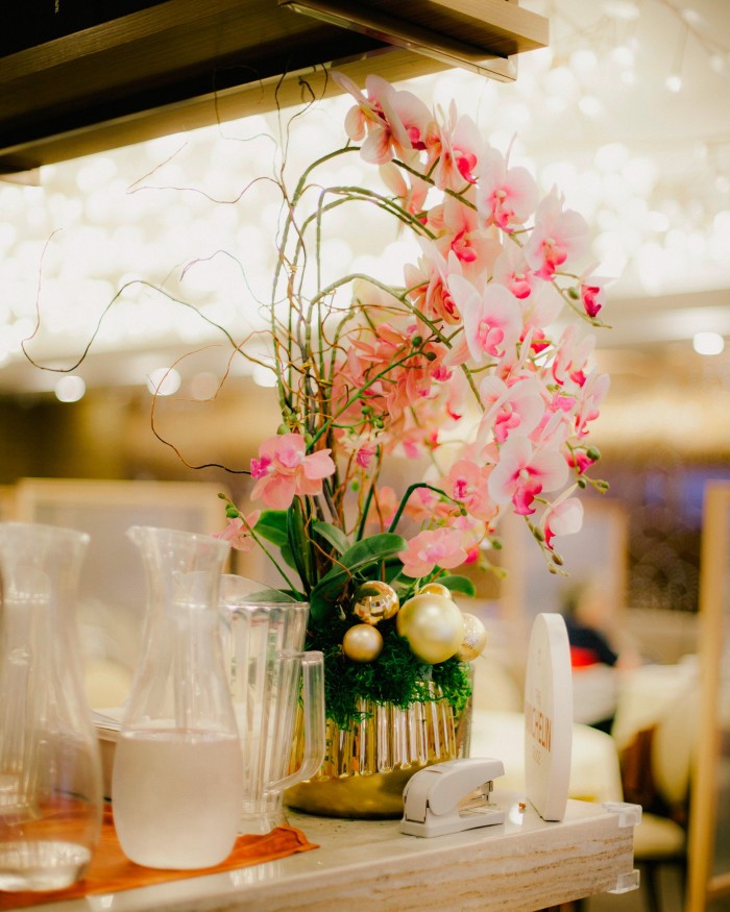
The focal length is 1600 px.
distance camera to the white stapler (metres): 1.39
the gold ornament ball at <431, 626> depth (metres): 1.44
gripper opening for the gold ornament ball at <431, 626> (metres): 0.06
